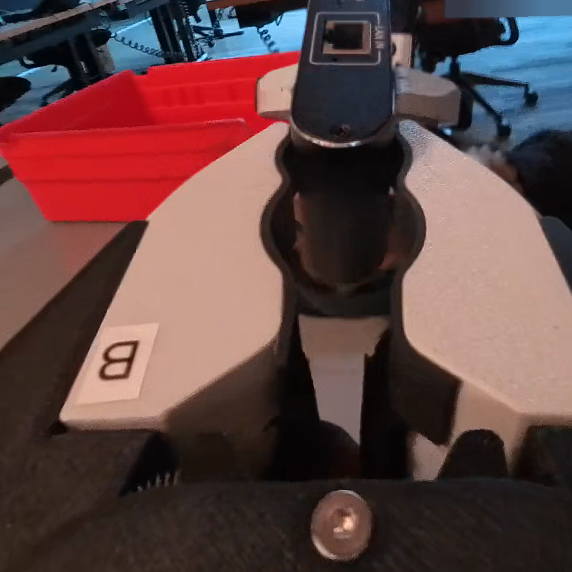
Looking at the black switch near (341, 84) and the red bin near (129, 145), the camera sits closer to the black switch.
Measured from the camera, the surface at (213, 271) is 9 centimeters away.
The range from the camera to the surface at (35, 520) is 6 centimeters.
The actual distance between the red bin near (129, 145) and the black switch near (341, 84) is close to 37 centimeters.
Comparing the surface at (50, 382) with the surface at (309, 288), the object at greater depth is the surface at (309, 288).
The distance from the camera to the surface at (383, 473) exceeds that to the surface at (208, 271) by 16 centimeters.
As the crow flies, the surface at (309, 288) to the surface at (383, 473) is 13 centimeters.
